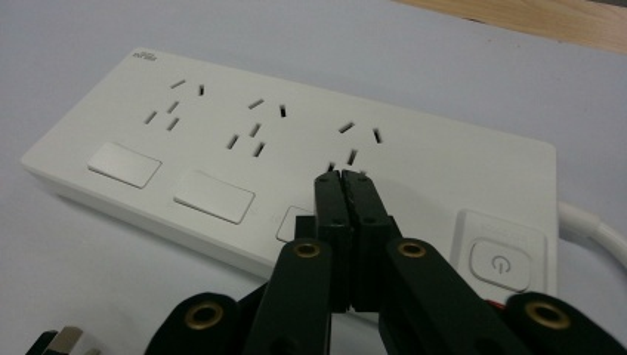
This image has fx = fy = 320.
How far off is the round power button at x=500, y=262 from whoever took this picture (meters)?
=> The round power button at x=500, y=262 sits about 0.10 m away.
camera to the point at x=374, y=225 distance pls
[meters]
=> Its depth is about 0.07 m.
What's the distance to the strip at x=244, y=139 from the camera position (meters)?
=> I'd estimate 0.14 m.
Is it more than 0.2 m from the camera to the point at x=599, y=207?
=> no
